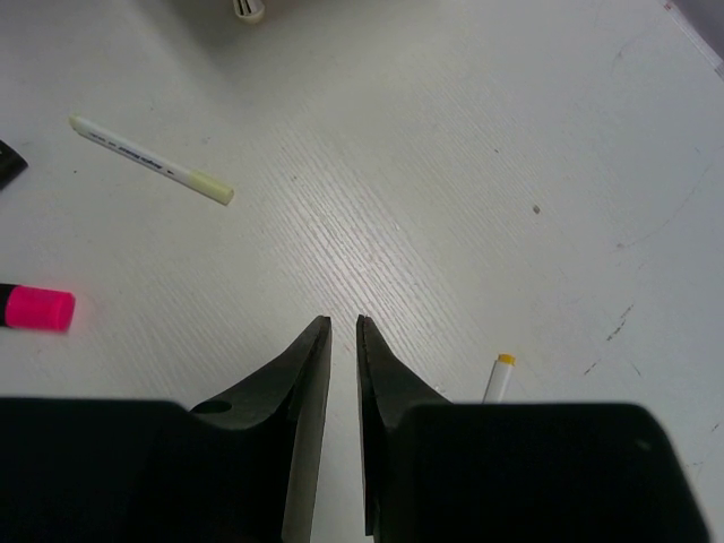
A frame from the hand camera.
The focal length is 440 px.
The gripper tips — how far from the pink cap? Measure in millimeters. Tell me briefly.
240 mm away.
